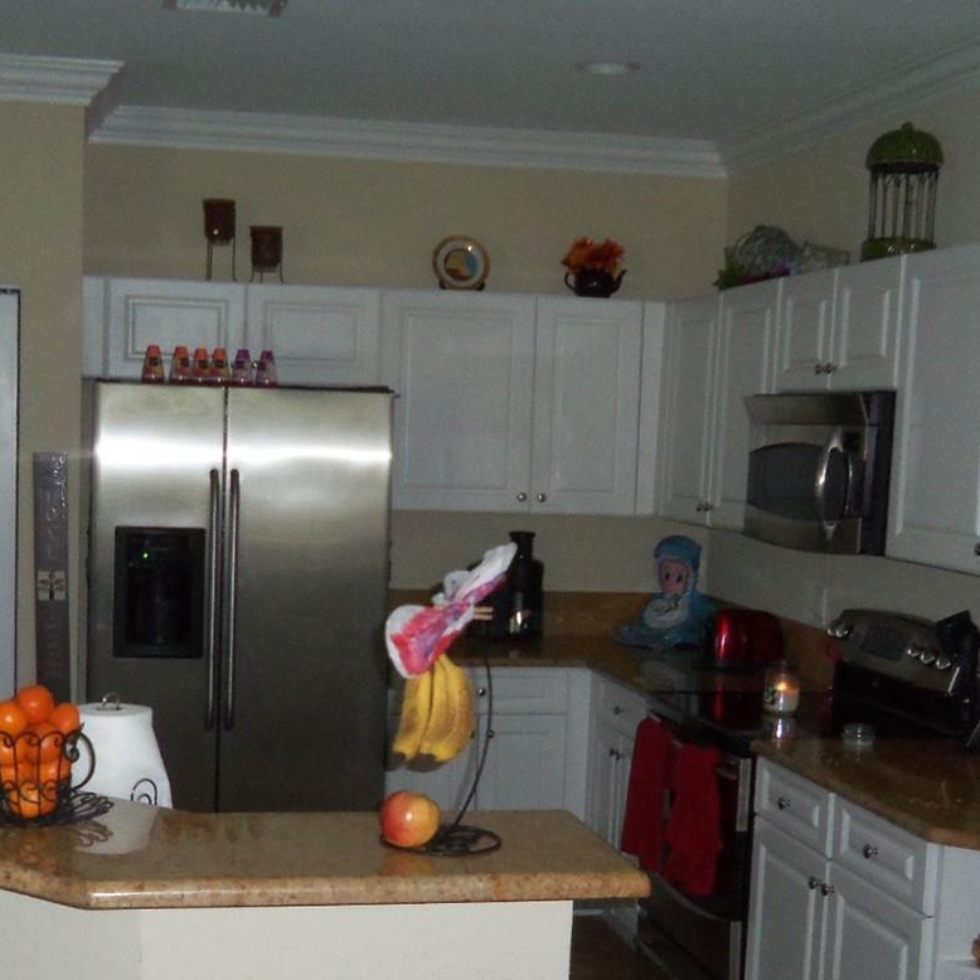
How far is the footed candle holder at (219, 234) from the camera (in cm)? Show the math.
Endpoints: (212, 198), (214, 279)
Physical size ≈ 28.0 cm
Size in pixels = sqrt((214 - 212)^2 + (279 - 198)^2) = 81 px
Focal length ≈ 1630 px
Depth = focal length * physical size / size in pixels = 1630 * 28.0 / 81 = 563.5 cm
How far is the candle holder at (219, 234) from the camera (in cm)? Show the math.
Endpoints: (213, 198), (214, 279)
Physical size ≈ 27.9 cm
Size in pixels = sqrt((214 - 213)^2 + (279 - 198)^2) = 81 px
Depth = focal length * physical size / size in pixels = 1630 * 27.9 / 81 = 561.4 cm
